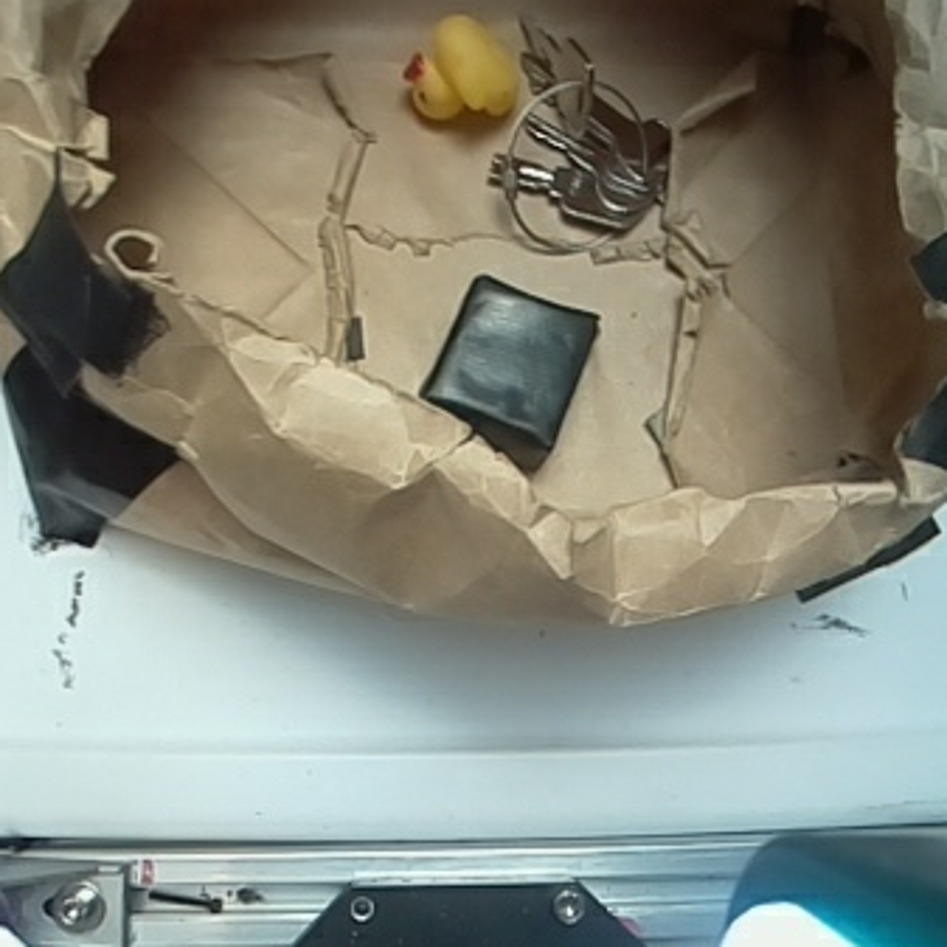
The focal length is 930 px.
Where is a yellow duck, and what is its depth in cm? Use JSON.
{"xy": [467, 74], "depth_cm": 28.8}
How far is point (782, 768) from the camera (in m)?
0.280
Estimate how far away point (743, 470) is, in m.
0.287
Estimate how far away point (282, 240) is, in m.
0.296
